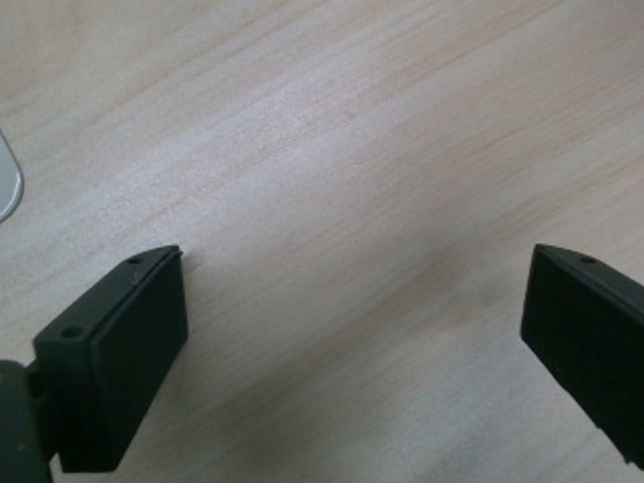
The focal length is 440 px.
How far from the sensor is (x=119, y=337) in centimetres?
6.5

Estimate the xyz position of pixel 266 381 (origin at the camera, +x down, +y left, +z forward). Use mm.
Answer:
(33, 13, 104)

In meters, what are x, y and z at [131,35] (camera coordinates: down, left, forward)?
(-0.050, 0.046, 0.105)

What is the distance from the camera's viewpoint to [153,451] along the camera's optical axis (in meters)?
0.098

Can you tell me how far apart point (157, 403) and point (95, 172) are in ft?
0.182

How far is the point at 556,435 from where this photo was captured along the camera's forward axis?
11.6 cm

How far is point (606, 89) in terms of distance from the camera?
12.9cm

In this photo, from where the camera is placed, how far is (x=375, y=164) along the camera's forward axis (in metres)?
0.114

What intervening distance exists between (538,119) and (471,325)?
0.200ft

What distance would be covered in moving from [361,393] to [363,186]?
52mm

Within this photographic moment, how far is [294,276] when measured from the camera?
4.22 inches

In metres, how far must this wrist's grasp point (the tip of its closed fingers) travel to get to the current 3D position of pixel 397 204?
0.021

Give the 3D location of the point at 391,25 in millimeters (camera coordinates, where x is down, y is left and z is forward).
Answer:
(-59, -19, 118)

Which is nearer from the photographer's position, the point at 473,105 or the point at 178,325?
the point at 178,325

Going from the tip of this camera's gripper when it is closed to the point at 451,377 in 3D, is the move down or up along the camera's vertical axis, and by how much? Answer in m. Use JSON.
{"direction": "down", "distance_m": 0.027}

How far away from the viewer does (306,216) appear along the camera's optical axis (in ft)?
0.358

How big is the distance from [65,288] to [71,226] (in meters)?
0.014

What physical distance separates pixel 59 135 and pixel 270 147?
0.161ft

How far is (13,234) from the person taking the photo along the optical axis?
0.314 ft

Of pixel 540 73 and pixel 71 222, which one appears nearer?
pixel 71 222

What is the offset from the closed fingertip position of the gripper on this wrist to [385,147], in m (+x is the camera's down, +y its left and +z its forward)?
(-0.032, -0.009, 0.001)

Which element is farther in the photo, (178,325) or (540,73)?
(540,73)

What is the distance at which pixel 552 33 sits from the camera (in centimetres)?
12.8

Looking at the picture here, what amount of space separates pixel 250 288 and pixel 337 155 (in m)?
0.040

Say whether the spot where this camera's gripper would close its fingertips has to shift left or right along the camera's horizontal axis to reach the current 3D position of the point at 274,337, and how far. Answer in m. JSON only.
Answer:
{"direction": "left", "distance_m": 0.018}
